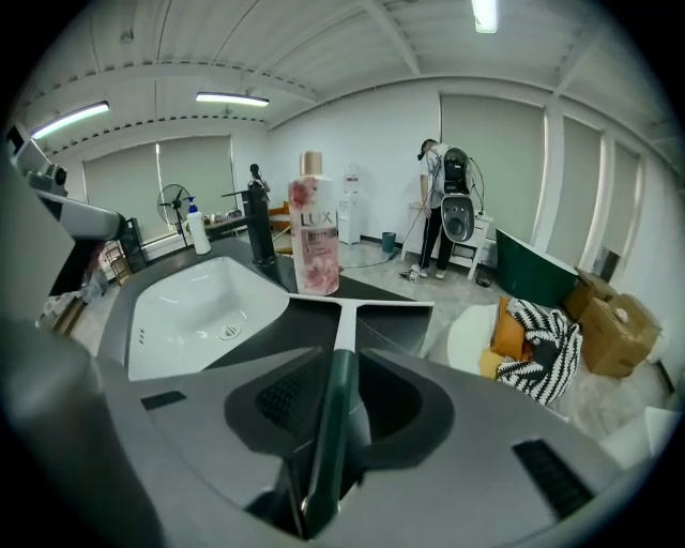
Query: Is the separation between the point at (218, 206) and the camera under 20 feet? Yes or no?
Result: yes
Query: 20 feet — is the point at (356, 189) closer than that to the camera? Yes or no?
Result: yes
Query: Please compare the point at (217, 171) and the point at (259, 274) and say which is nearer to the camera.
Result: the point at (259, 274)
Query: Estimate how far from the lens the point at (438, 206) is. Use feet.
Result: about 4.6 feet
